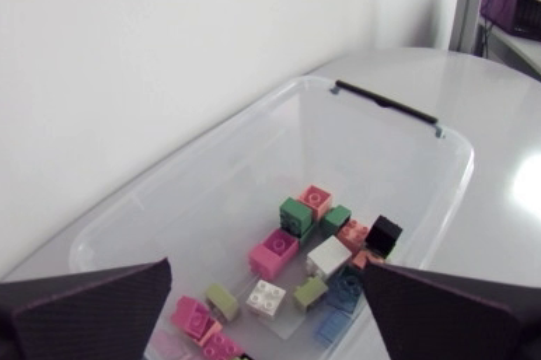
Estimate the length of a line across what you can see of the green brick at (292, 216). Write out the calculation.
Physical span: about 3.8 cm
Edge pixels: (280, 210), (310, 225)
Apparent span = sqrt((310 - 280)^2 + (225 - 210)^2) = 34 px
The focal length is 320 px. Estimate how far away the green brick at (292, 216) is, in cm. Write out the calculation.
Depth = focal length * physical span / apparent span = 320 * 3.8 / 34 = 35.8 cm
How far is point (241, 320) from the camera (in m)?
0.32
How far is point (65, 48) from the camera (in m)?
0.32
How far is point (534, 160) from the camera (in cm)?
43.9
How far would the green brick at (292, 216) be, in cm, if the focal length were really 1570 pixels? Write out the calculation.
Depth = focal length * physical span / apparent span = 1570 * 3.8 / 34 = 175.5 cm
